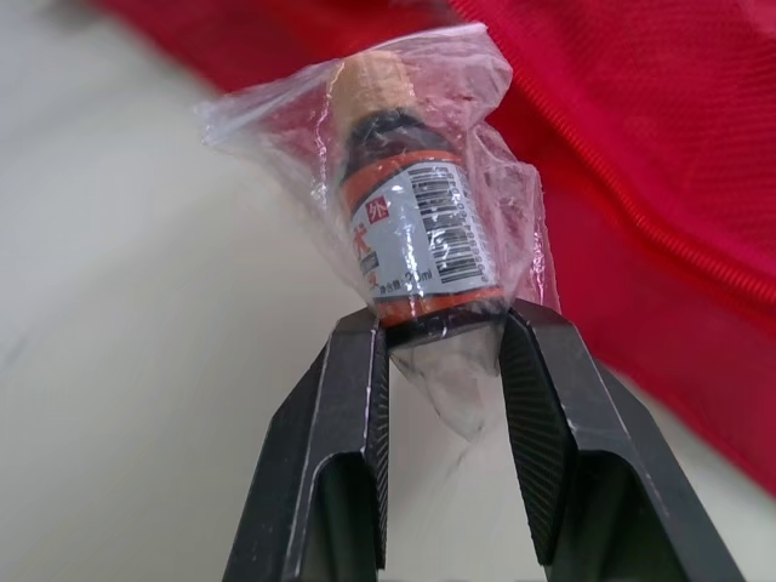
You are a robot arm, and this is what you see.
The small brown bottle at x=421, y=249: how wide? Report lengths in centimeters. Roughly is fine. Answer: 2 centimeters
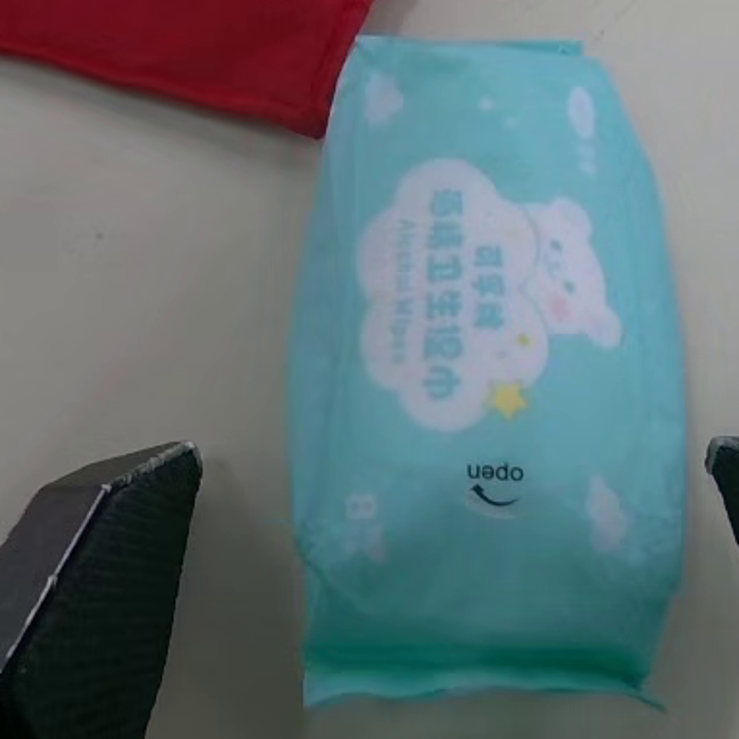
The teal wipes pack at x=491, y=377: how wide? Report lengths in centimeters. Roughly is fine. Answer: 5 centimeters
